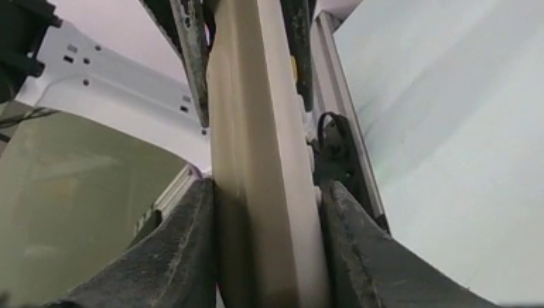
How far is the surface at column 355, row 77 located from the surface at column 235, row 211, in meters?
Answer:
approx 0.618 m
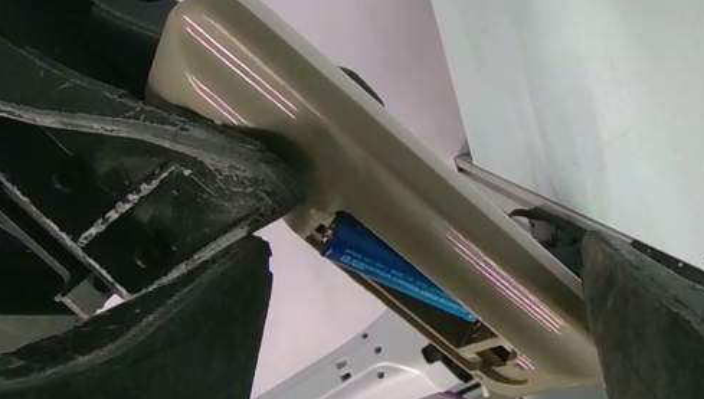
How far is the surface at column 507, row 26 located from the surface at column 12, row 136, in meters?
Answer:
approx 0.414 m
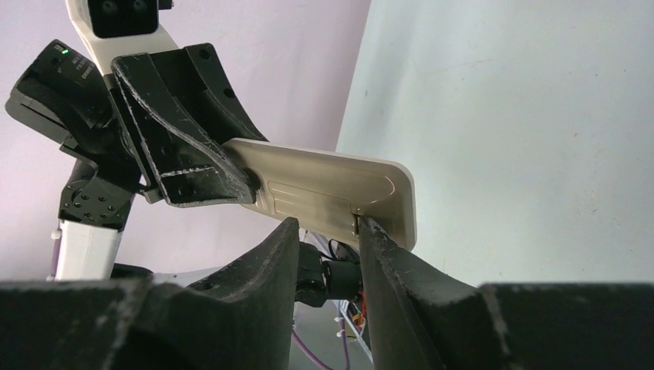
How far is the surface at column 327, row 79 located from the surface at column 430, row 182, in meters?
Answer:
approx 0.444 m
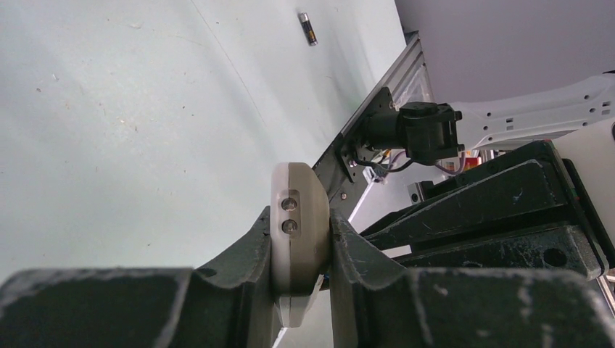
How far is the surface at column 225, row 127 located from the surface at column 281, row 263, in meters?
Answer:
approx 0.258 m
